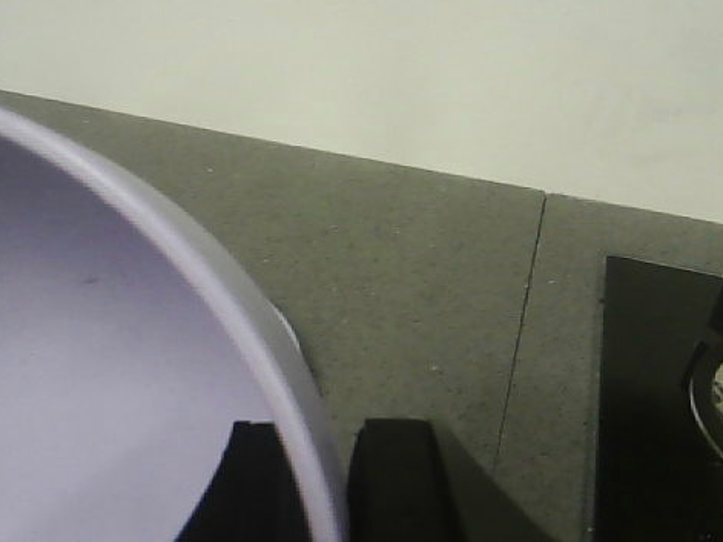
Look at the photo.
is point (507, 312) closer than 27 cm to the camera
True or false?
false

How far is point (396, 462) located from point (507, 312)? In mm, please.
523

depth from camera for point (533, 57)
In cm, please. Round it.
71

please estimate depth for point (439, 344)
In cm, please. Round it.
58

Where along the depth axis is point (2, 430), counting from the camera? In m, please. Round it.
0.16

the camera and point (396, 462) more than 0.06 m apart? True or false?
true

